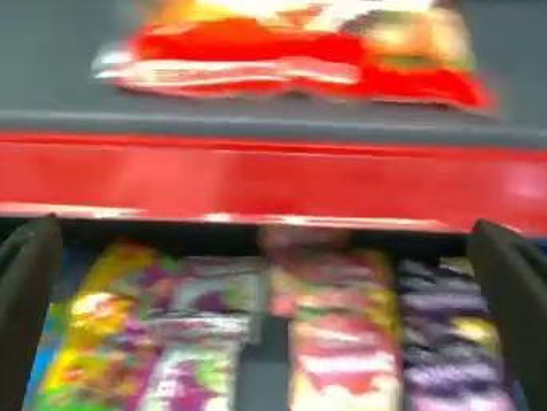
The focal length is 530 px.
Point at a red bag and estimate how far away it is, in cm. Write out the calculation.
Location: (303, 33)
Edges: (145, 20), (467, 35)
Size in the image = √((467 - 145)² + (35 - 20)²) = 322 px
Physical size ≈ 15.0 cm
Depth = focal length × physical size / size in the image = 530 × 15.0 / 322 = 24.7 cm
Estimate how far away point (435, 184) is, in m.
0.24
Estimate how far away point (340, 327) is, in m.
0.60
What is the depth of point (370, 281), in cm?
66.4
